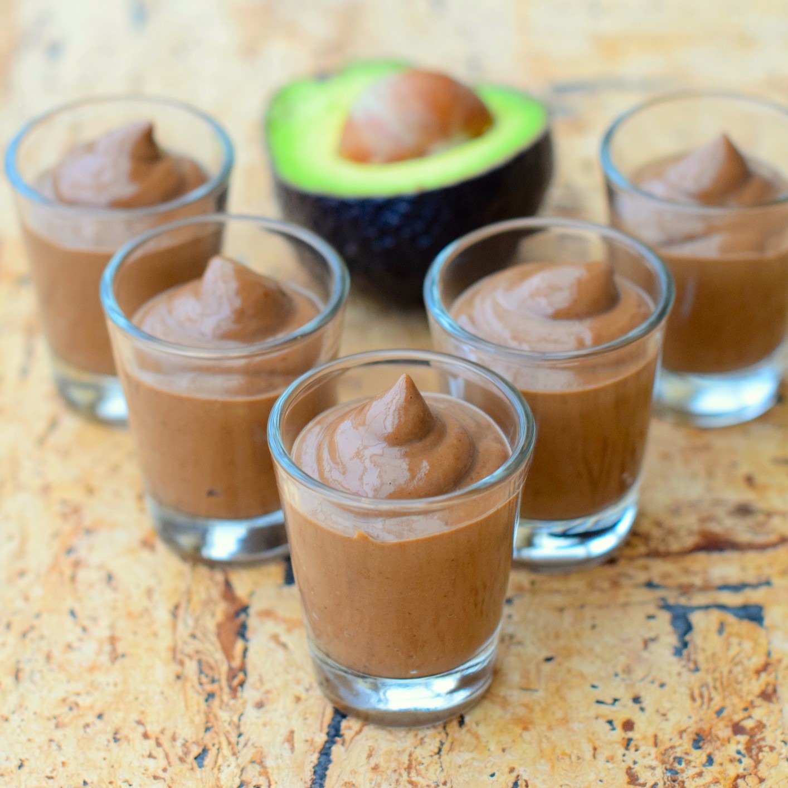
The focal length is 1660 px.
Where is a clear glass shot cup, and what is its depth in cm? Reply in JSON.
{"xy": [400, 551], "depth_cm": 29.8}
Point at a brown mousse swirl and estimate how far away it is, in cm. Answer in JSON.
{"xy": [400, 445], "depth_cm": 30.2}
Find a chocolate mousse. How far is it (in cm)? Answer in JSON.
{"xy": [393, 555], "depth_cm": 29.9}
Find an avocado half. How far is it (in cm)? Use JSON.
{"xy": [402, 190], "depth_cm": 39.6}
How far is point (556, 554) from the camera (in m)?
0.358
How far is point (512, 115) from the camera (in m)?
0.421
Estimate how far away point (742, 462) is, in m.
0.386
